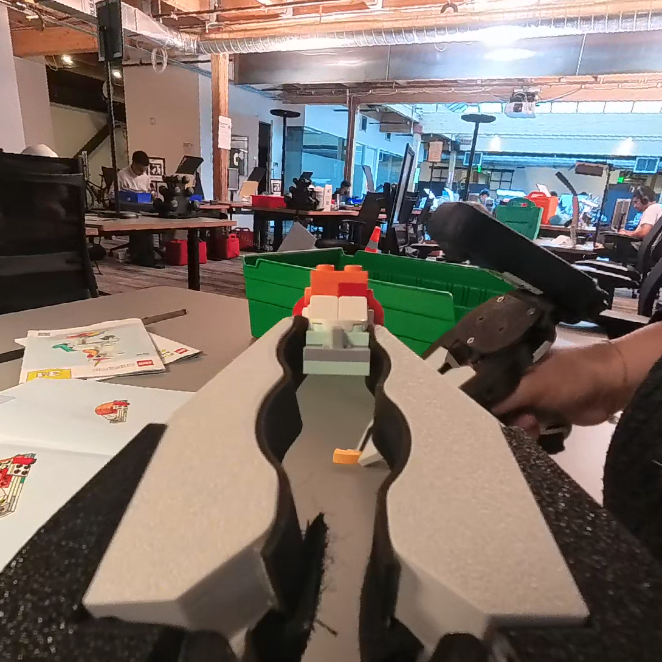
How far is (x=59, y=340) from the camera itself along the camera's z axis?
21.79 inches

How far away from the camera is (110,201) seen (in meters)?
4.567

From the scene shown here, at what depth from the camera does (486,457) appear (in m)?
0.086

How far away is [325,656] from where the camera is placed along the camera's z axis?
0.189 metres

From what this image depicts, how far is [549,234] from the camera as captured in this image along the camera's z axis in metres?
4.415

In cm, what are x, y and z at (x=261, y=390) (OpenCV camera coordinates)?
(-1.5, 1.4, 10.3)

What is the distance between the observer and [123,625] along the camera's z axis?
0.058 metres

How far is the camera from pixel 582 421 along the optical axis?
1.083ft

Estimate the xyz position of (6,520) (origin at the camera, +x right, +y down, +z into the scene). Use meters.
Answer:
(-0.167, 0.099, 0.242)

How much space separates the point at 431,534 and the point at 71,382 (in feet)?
1.467

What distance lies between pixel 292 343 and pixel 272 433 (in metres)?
0.031

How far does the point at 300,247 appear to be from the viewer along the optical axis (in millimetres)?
4699

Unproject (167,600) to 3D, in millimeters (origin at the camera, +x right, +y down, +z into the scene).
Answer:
(-21, 36, 61)

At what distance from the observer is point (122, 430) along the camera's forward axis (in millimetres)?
357
